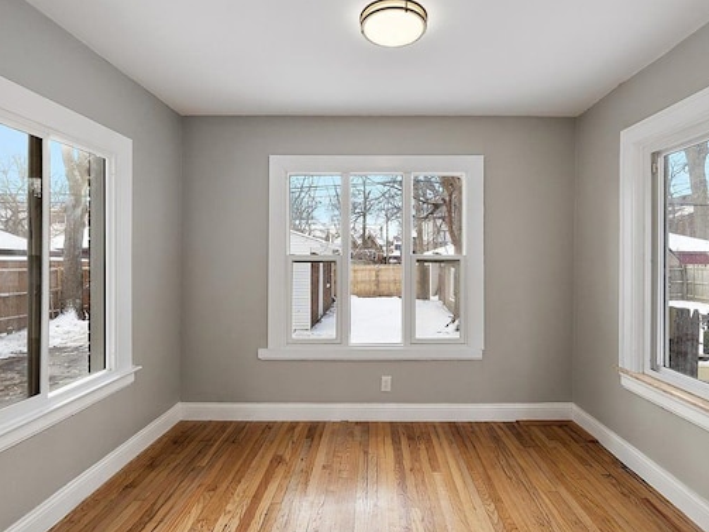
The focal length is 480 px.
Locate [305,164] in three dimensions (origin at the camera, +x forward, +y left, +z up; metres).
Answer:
(4.01, 0.40, 0.84)

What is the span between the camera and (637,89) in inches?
116

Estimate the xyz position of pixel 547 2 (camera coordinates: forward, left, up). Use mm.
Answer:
(2163, -891, 1214)

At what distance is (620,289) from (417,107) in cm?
199

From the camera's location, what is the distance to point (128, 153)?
326cm

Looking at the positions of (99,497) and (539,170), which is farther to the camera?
(539,170)

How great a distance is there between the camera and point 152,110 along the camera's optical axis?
3586mm

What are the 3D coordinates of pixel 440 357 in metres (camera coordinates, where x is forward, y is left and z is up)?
(3.96, -0.72, -0.76)

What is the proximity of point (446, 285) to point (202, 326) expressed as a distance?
2070mm

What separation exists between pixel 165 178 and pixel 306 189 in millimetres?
1092

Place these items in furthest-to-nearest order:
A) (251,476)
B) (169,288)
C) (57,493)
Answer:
1. (169,288)
2. (251,476)
3. (57,493)

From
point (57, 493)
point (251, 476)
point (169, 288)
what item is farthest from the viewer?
point (169, 288)

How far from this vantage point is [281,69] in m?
3.03

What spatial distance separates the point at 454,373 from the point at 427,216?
1332 millimetres

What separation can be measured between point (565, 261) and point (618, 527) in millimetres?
2127

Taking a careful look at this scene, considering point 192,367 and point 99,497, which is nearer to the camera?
point 99,497

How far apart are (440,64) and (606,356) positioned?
2.34m

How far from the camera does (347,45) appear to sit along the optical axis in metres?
2.67

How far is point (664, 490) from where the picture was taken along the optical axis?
264 cm

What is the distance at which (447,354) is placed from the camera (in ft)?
13.0

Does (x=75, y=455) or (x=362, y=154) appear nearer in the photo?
(x=75, y=455)

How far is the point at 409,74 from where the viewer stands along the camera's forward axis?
305 centimetres

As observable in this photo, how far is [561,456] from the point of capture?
3.24m
